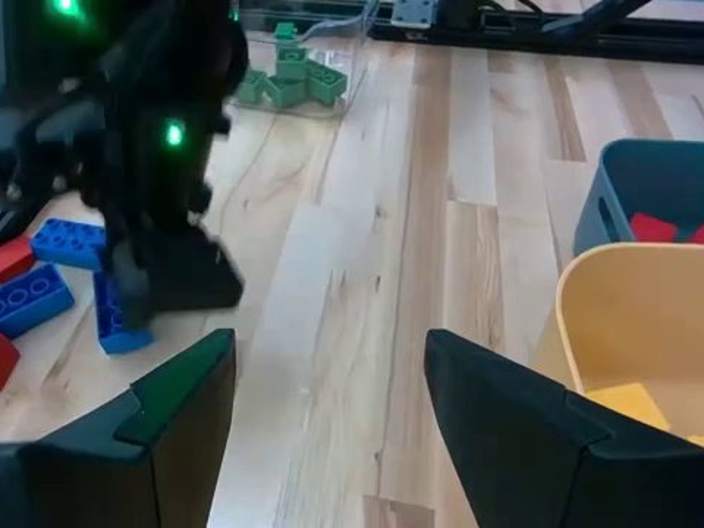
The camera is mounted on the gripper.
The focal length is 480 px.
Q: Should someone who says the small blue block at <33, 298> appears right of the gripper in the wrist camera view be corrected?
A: Yes.
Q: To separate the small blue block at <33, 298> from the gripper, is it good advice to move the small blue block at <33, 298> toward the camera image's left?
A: Yes.
